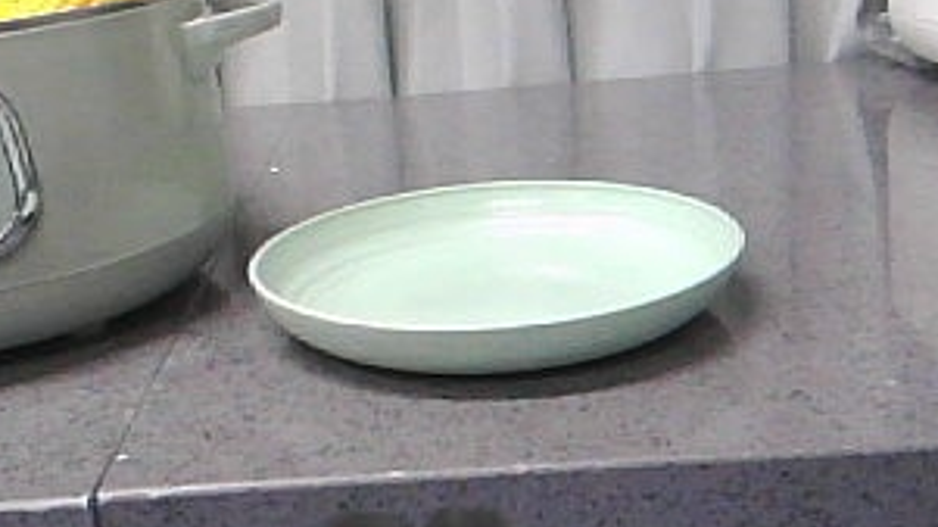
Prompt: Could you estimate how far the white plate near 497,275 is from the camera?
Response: 65.2 cm

